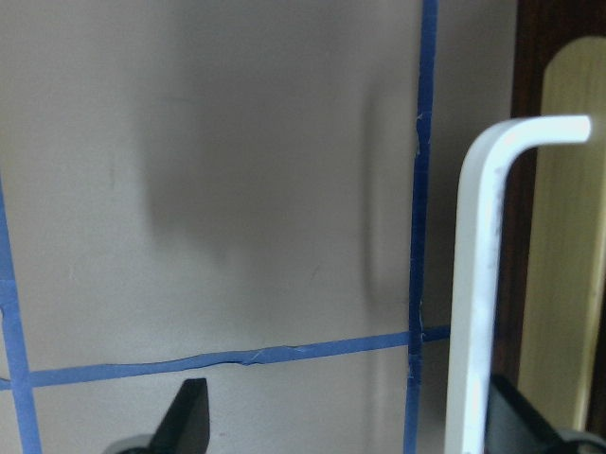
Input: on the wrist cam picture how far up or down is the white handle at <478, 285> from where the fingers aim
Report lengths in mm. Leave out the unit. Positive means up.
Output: 36
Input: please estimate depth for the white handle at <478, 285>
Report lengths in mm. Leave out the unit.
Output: 163
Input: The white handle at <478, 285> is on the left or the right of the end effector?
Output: right
